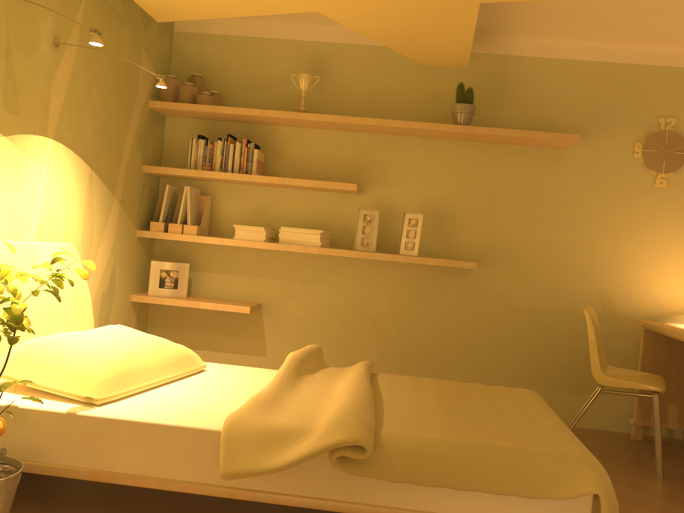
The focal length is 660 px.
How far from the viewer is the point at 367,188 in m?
4.26

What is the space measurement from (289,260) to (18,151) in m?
1.87

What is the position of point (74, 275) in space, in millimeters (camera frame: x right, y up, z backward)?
(-1255, -87, -3136)

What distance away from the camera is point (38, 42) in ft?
9.47

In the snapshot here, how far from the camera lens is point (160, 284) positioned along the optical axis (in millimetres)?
4172

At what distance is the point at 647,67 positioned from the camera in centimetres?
407

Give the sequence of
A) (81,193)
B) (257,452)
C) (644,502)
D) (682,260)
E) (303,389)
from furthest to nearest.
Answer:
(682,260) → (81,193) → (644,502) → (303,389) → (257,452)

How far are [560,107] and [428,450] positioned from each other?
9.26 ft

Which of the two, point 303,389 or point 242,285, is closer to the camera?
point 303,389

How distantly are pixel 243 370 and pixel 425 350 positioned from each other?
1529 mm

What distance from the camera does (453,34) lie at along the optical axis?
344 cm

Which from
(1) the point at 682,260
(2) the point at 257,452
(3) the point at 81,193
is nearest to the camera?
(2) the point at 257,452

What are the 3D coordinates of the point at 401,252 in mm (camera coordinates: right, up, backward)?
(365, 23, -4058)

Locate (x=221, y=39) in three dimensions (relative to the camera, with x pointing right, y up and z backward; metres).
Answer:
(-0.79, 1.42, -4.34)

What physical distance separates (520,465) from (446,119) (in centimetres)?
267

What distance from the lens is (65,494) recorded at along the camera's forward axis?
8.07 feet

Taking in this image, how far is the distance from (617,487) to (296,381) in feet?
5.33

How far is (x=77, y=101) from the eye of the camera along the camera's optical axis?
128 inches

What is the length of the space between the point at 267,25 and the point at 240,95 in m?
0.48

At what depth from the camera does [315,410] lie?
2.33m

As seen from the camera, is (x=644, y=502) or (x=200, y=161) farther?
(x=200, y=161)

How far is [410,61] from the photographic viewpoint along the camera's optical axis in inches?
166

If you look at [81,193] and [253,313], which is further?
[253,313]
